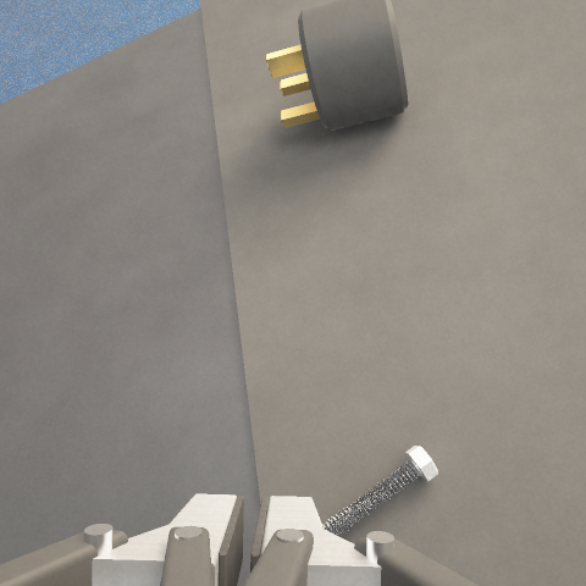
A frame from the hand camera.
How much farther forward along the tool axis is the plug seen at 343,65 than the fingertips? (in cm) 7.9
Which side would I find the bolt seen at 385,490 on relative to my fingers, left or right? right
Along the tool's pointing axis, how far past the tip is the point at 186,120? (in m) 0.151
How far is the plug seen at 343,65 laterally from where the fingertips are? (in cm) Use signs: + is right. +2.5
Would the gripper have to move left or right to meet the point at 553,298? right
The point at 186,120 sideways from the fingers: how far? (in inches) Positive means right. -1.8
